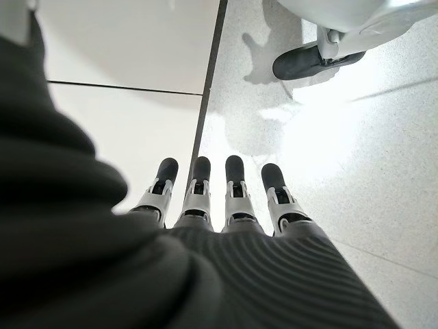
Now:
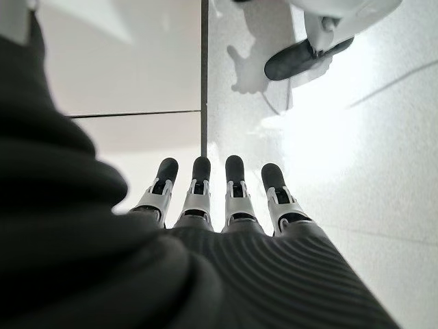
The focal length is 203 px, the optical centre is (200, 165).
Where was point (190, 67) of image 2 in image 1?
[200, 50]
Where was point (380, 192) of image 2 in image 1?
[354, 203]
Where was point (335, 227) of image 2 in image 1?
hidden
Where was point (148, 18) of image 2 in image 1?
out of view
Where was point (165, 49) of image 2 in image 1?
[176, 28]
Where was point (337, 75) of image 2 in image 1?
[340, 85]
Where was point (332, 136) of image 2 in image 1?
[323, 144]
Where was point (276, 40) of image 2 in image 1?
[290, 37]
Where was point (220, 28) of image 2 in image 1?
[238, 13]
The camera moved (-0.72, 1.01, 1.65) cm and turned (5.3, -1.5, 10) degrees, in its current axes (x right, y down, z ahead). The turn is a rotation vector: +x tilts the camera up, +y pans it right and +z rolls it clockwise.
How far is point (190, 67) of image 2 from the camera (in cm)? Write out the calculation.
Same point in image 1: (200, 50)
Lens distortion: small
Corrected for the turn = (200, 50) rotated by (-5.3, 1.5, -10) degrees = (188, 75)
Shift in y = 75 - 67 = 8 px, too small to triangulate
Depth ≈ 44.8 cm
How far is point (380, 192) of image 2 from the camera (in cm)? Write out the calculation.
Same point in image 1: (354, 203)
Lens distortion: small
Corrected for the turn = (354, 203) rotated by (-5.3, 1.5, -10) degrees = (371, 195)
Shift in x = 371 - 380 = -9 px, too small to triangulate
Depth ≈ 47.5 cm
